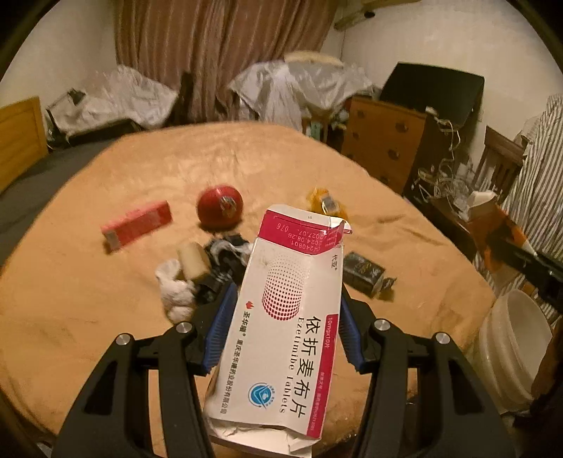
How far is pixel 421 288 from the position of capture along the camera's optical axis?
0.283 metres

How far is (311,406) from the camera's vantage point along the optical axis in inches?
2.56

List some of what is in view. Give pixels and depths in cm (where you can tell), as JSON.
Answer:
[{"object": "white-and-pink tablet box", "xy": [285, 317], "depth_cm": 9.4}, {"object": "bed", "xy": [88, 282]}]

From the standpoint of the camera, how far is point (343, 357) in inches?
7.87

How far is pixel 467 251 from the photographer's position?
70.1 centimetres

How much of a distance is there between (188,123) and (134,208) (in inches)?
82.55

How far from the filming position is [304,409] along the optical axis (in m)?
0.064

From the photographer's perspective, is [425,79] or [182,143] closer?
[182,143]

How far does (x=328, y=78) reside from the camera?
5.528ft

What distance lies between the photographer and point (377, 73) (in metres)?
1.607

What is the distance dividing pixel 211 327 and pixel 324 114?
6.934 feet

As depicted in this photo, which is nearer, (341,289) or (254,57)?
(341,289)

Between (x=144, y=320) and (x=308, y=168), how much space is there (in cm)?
58.1

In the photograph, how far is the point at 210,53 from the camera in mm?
1642

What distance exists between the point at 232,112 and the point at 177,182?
1.947 m

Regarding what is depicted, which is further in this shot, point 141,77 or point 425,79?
point 141,77

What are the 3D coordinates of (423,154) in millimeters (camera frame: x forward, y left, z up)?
(1017, -819, 458)

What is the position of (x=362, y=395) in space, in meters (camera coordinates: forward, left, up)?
(0.166, -0.081, -0.169)
